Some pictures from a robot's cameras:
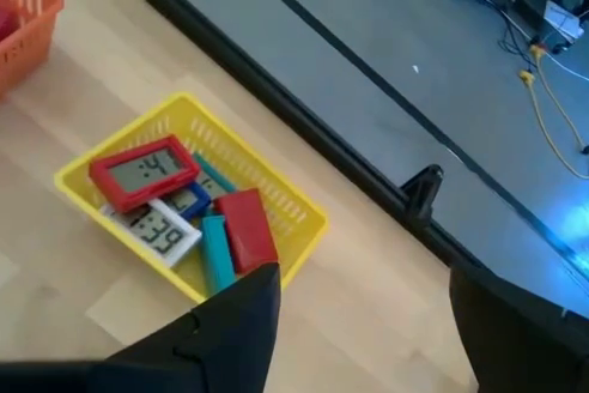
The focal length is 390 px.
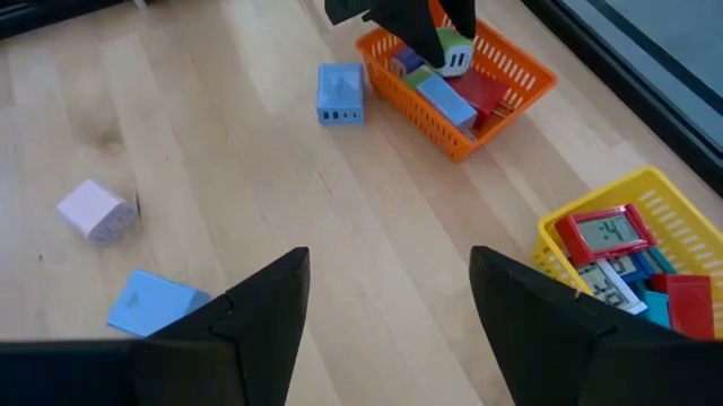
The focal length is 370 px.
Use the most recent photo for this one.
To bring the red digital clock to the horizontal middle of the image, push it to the left.
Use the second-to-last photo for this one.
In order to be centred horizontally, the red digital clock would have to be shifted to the right.
